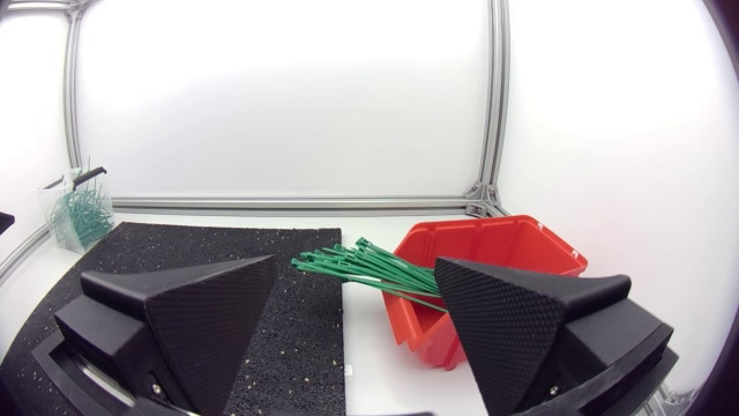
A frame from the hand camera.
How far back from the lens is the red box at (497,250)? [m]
The red box at (497,250) sits about 0.345 metres away.
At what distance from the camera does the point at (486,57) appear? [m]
About 0.535 metres from the camera.
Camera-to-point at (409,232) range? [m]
0.323 metres, roughly.
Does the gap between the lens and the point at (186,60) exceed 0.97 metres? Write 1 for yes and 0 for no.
0
